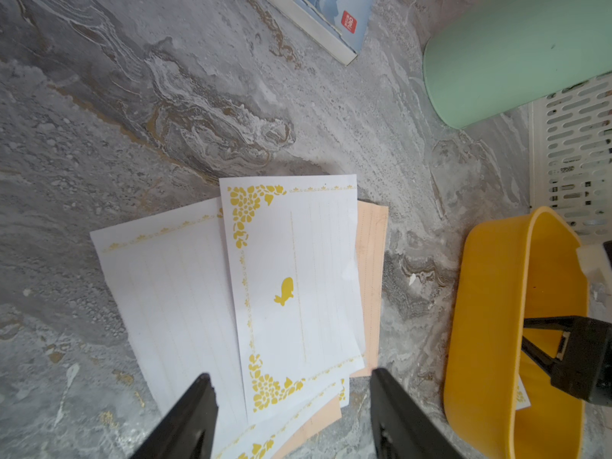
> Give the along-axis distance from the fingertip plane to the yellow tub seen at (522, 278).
0.118 m
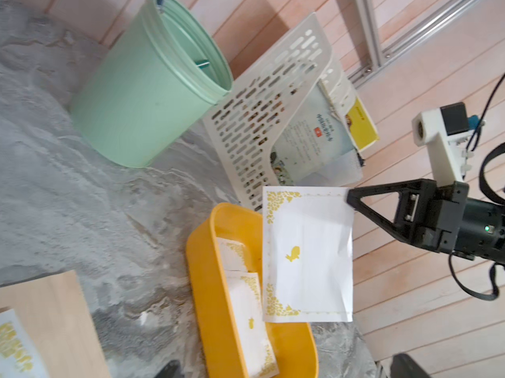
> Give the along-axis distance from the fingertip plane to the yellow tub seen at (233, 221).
0.282 m
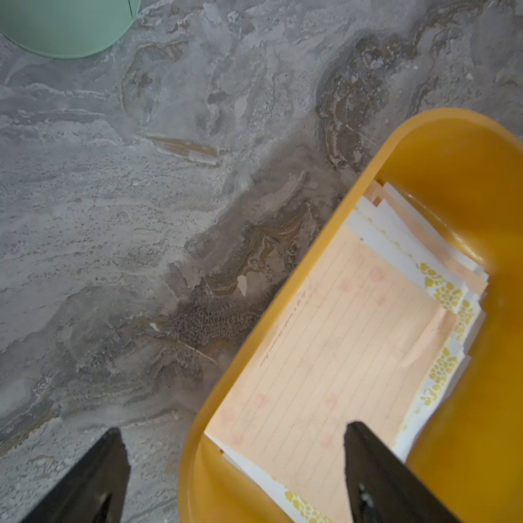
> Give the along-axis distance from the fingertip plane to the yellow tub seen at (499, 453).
0.042 m
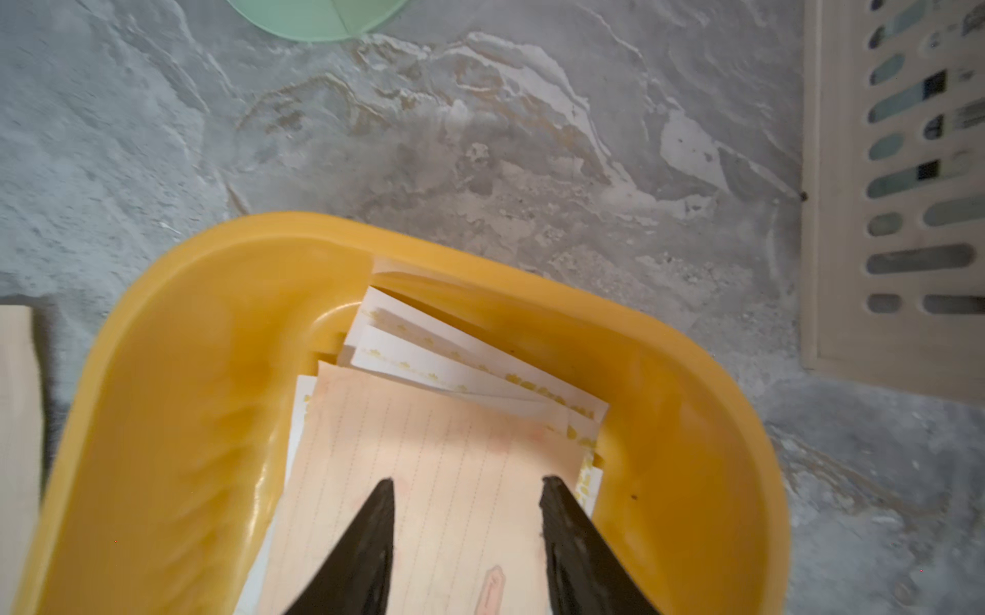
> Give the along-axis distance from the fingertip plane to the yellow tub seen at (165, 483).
0.005 m
